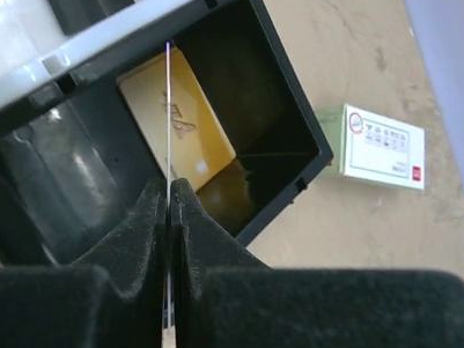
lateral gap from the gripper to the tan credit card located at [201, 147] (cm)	2.1 to the right
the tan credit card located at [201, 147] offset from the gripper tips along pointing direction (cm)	10.7
